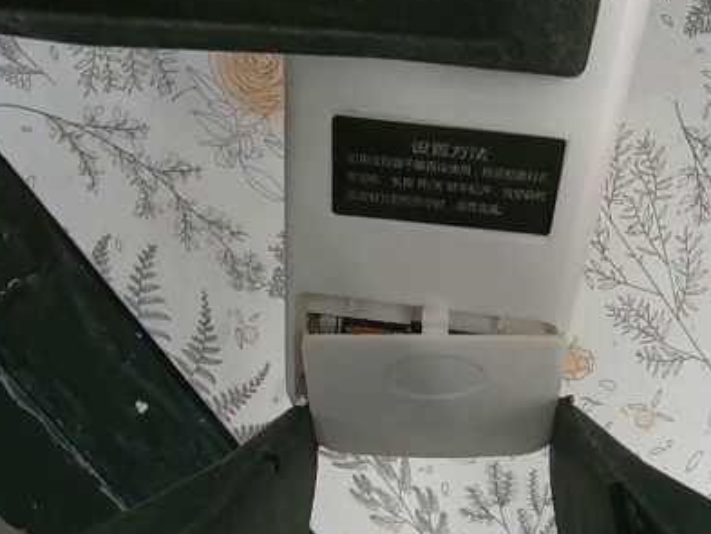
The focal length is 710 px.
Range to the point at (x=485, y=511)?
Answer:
336 millimetres
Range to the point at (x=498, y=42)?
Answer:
98 millimetres
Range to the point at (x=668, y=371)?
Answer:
311 millimetres
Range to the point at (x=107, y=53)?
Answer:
305 millimetres
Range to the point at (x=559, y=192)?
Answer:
114 millimetres
